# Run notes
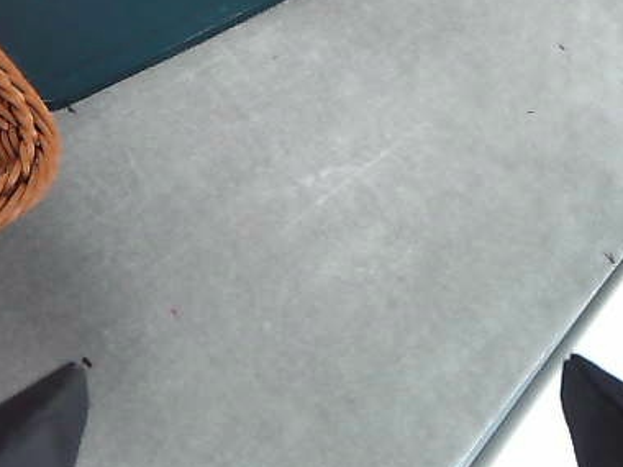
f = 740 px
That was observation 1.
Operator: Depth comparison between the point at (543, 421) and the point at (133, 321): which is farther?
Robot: the point at (543, 421)
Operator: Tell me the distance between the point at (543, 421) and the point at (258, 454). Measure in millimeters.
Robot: approx. 161 mm
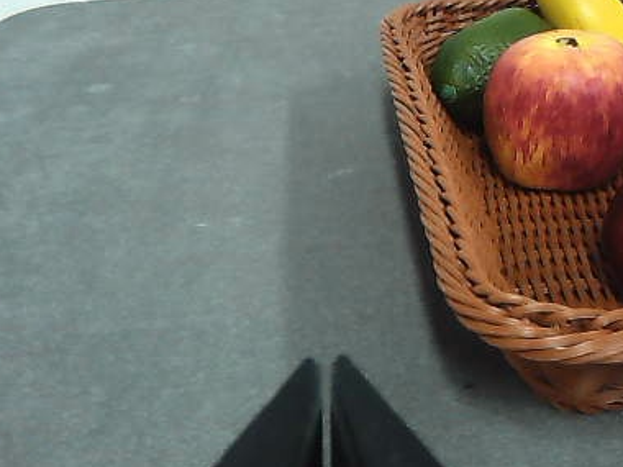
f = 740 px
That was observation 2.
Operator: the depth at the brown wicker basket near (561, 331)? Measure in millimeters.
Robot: approx. 206 mm
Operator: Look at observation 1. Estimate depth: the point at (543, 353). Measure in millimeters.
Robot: approx. 417 mm
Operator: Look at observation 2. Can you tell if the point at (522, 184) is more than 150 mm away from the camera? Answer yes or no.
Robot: yes
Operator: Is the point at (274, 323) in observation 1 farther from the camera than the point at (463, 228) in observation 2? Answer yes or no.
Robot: yes
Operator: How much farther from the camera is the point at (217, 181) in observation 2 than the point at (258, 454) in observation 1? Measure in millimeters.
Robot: 70 mm
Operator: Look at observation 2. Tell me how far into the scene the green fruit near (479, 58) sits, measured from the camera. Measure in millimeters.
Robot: approx. 374 mm
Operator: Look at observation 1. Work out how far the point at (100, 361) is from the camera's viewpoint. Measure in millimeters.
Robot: approx. 323 mm
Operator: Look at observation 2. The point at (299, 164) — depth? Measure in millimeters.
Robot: approx. 413 mm
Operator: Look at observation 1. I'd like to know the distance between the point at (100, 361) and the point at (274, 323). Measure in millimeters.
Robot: approx. 82 mm
